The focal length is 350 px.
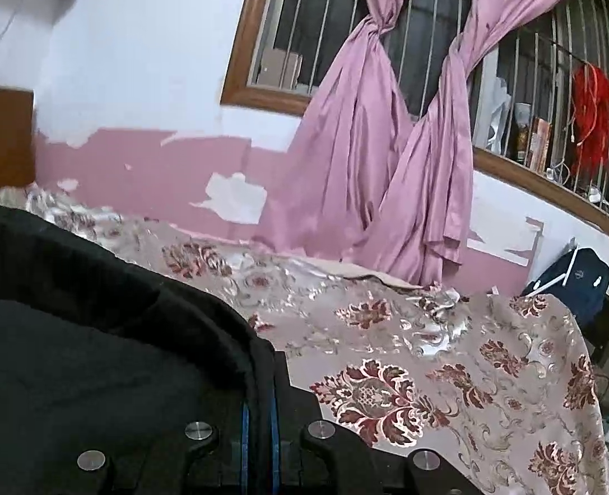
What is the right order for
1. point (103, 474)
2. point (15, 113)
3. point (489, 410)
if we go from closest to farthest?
point (103, 474) < point (489, 410) < point (15, 113)

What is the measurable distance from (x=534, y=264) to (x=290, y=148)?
3.247 feet

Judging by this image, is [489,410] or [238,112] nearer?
[489,410]

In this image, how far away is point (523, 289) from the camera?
1.11m

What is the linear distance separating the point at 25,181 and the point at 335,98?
4.067 feet

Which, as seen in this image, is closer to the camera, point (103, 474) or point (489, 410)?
point (103, 474)

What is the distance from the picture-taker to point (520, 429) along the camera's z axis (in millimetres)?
514

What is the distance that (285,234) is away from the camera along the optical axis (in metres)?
1.11

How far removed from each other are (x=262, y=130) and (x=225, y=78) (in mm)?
226

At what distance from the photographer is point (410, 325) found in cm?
78.9

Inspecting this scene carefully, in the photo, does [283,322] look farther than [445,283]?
No

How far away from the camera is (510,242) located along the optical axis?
42.72 inches

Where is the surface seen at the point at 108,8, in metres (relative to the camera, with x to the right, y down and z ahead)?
(-0.726, -0.993, 0.966)

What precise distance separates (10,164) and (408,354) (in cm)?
145.4

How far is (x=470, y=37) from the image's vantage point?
0.94 meters

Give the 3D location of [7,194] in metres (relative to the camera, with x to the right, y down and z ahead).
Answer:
(-1.041, -0.221, 0.877)

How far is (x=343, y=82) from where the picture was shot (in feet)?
3.27

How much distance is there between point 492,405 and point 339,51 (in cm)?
108.1

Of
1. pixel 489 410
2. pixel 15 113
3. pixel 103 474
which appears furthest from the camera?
pixel 15 113

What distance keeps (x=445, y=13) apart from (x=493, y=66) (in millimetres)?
251

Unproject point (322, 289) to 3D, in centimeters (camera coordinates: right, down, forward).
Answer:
(4.6, 10.2, 83.7)

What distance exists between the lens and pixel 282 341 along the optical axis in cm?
49.6

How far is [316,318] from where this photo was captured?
0.74 m
